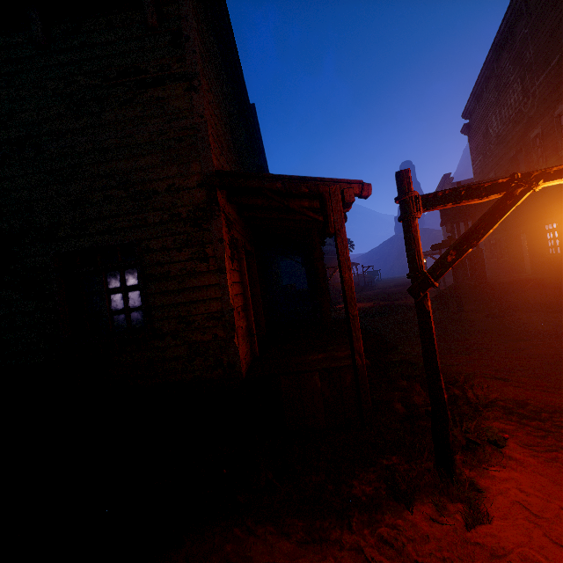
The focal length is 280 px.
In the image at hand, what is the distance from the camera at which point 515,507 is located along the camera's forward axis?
2643mm

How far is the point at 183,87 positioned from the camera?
4.37 meters

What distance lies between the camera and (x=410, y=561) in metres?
2.29

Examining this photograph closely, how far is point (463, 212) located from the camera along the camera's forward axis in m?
15.0

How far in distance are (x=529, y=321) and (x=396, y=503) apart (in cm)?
946

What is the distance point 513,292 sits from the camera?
13023 mm

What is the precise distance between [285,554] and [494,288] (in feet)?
48.2

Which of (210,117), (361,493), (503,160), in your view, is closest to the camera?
(361,493)

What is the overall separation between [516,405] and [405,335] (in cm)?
535

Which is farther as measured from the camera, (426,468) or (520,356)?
(520,356)

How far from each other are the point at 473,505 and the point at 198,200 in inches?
193

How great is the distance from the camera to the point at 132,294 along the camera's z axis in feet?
15.0

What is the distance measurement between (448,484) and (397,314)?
11873 mm

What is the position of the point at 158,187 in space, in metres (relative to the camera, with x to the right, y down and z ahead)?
(-1.91, -1.46, 4.39)

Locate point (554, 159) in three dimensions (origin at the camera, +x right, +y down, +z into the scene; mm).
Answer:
(10886, -4856, 11219)

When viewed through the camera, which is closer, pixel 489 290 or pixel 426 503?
pixel 426 503

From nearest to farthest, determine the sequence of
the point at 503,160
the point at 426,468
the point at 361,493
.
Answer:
the point at 361,493 < the point at 426,468 < the point at 503,160

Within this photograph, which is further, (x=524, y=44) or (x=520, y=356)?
(x=524, y=44)

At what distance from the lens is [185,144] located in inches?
172

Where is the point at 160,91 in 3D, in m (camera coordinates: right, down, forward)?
(-1.88, -2.95, 4.39)

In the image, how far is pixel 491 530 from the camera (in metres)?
2.42

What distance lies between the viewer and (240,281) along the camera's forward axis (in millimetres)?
5316

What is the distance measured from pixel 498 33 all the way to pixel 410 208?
59.0 ft
